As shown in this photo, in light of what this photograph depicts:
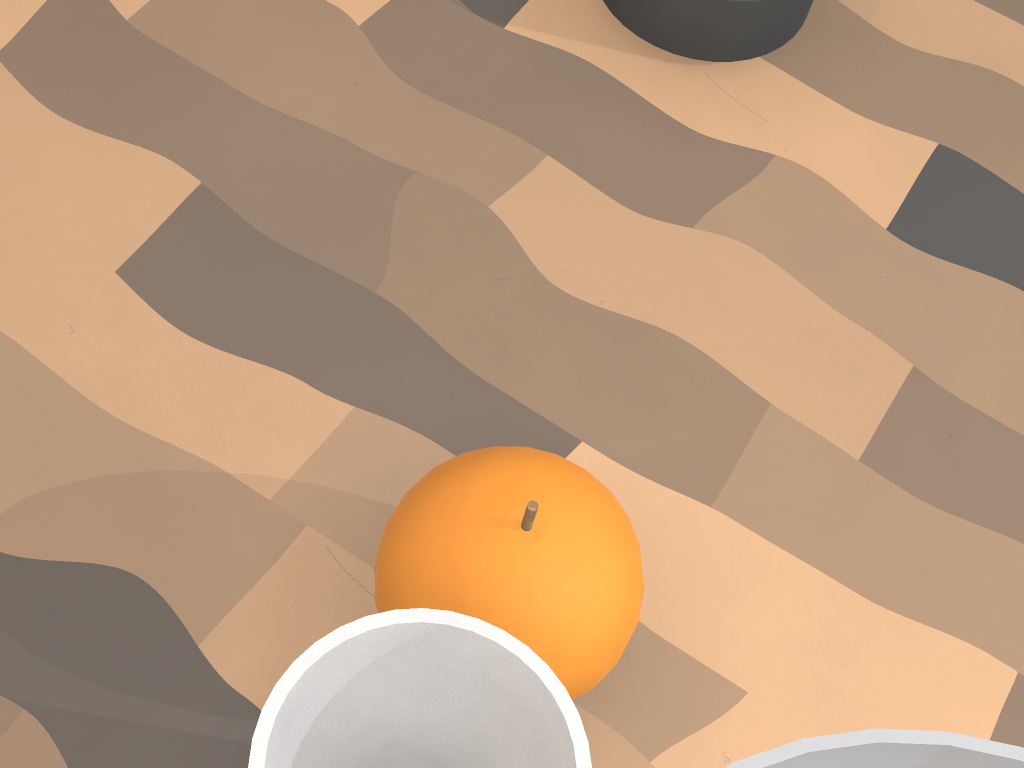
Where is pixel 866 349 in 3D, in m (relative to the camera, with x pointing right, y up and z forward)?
(0.103, 0.010, 0.454)

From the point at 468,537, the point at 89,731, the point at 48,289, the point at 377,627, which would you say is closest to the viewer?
the point at 377,627

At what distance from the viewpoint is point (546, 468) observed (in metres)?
0.357

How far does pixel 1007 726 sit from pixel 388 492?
0.170 m

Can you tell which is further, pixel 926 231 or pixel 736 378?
pixel 926 231

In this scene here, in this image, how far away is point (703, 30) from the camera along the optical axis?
48.8 centimetres

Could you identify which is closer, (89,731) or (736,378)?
(89,731)

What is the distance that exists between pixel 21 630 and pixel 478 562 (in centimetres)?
12.0

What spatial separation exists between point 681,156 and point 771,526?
0.127 metres

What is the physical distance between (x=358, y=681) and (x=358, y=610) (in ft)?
0.229

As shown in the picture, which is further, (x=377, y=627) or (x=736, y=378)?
(x=736, y=378)

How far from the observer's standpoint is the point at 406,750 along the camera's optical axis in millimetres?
355

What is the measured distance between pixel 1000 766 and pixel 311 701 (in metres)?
0.146

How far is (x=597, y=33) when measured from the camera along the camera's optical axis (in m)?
0.504

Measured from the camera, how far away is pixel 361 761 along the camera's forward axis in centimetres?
35.4

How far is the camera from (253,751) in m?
0.292

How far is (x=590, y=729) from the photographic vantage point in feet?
1.259

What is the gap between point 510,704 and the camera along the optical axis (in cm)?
32.2

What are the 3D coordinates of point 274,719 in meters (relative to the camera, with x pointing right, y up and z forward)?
(-0.045, -0.064, 0.296)

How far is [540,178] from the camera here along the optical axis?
471mm

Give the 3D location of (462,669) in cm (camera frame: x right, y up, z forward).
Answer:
(-1.0, -5.9, 32.3)

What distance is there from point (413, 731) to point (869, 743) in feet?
0.326

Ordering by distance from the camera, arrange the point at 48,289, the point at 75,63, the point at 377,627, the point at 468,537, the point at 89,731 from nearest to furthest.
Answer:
the point at 377,627
the point at 468,537
the point at 89,731
the point at 48,289
the point at 75,63
